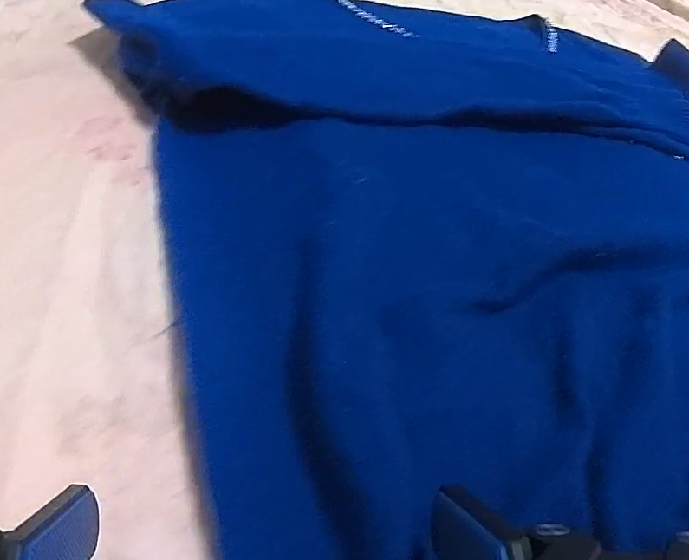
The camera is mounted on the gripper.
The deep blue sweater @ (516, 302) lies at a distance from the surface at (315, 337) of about 3.2 inches.
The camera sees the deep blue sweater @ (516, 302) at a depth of 9.0 inches.
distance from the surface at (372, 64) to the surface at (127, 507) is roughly 10.9 inches
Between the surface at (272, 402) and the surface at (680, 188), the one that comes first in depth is the surface at (272, 402).
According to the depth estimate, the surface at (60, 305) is 8.1 inches from the camera.
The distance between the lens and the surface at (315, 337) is 7.5 inches.
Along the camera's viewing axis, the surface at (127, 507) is 6.2 inches out.
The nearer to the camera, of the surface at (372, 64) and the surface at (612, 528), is the surface at (612, 528).
